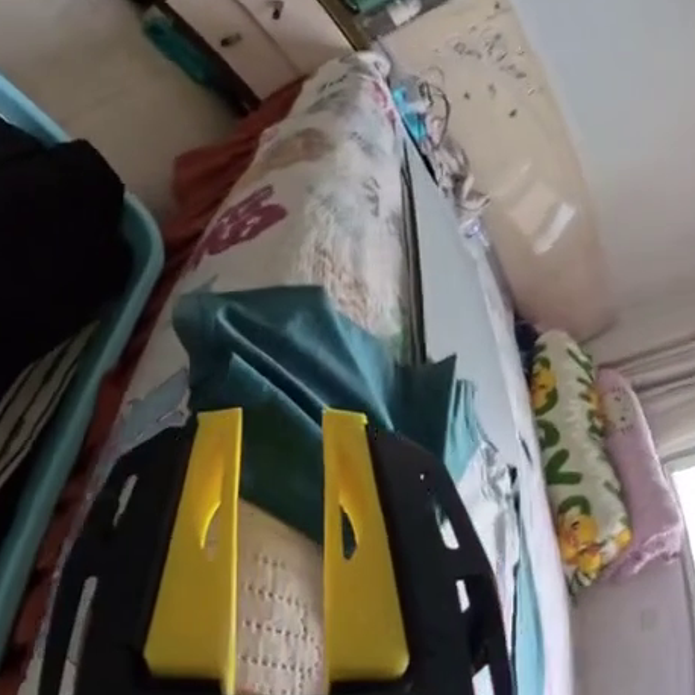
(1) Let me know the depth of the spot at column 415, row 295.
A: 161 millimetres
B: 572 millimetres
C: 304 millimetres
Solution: B
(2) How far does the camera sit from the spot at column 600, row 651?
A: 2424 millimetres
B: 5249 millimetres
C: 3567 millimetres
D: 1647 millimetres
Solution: D
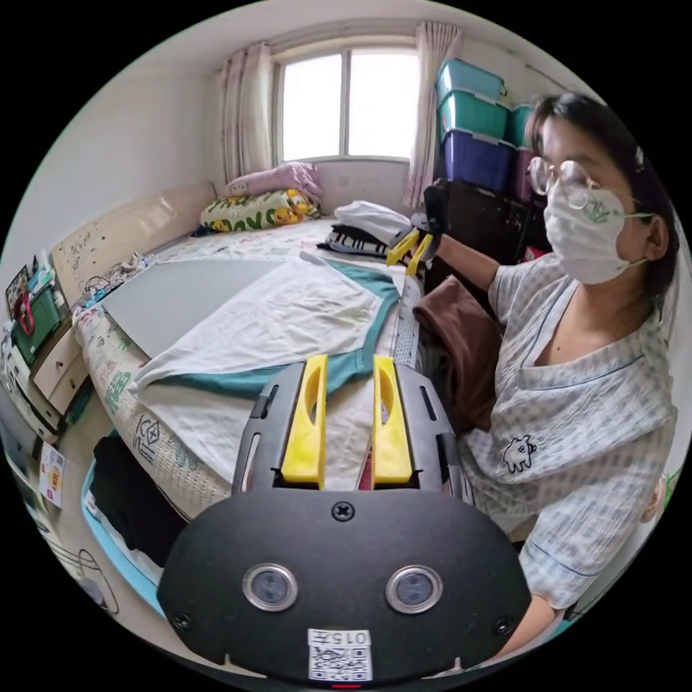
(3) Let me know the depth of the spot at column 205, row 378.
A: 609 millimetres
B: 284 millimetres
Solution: B
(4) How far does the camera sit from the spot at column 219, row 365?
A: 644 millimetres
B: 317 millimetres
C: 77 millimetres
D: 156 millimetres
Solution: B
